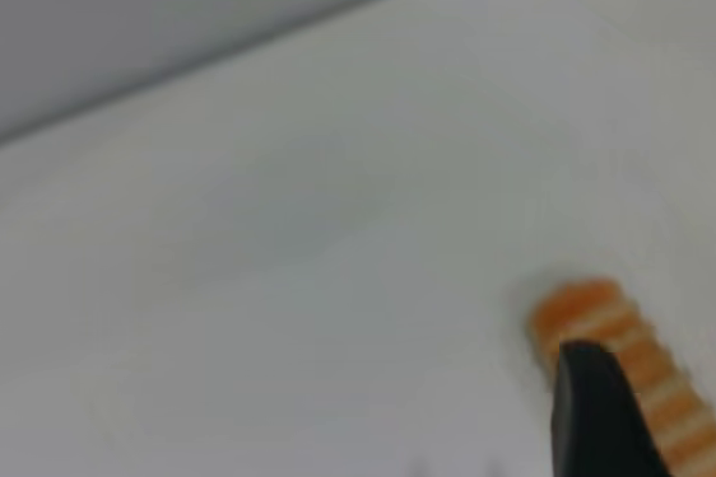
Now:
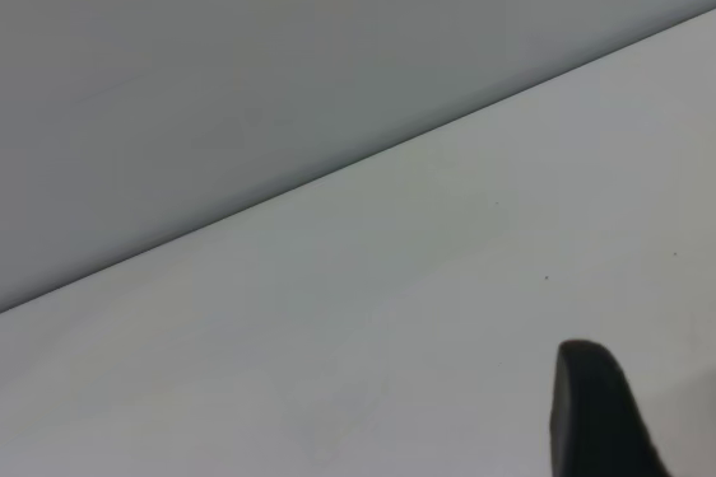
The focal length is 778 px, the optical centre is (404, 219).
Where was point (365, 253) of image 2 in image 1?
[350, 95]
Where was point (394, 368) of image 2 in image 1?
[375, 191]
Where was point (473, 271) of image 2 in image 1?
[447, 111]
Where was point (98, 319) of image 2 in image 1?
[108, 146]
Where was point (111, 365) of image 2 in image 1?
[121, 185]
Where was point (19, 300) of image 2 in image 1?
[34, 130]
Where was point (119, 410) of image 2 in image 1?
[129, 222]
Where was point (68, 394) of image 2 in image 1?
[82, 208]
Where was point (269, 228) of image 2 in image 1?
[263, 71]
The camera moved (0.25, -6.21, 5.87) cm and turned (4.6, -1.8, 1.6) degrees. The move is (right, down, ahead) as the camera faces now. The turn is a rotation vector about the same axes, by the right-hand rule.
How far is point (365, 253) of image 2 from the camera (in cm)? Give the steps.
In image 1: (350, 95)
Lens distortion: small
With the camera's turn undone = (350, 95) rotated by (-4.6, 1.8, -1.6) degrees = (372, 160)
Parallax in y = 160 - 253 = -93 px
Pixels from centre = 160 - 219 = -59 px
Depth = (focal length * move down - pixels from centre * move ahead) / parallax = (778 * (-6.21) - (-59) * 5.87) / (-93) = (-4831.38 - (-346.33)) / (-93) = -4485.05 / (-93) = 48.2 cm
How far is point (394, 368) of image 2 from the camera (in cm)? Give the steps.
In image 1: (375, 191)
Lens distortion: small
With the camera's turn undone = (375, 191) rotated by (-4.6, 1.8, -1.6) degrees = (400, 254)
Parallax in y = 254 - 368 = -114 px
Pixels from centre = 254 - 219 = 35 px
Depth = (focal length * move down - pixels from centre * move ahead) / parallax = (778 * (-6.21) - 35 * 5.87) / (-114) = (-4831.38 - 205.45) / (-114) = -5036.83 / (-114) = 44.2 cm
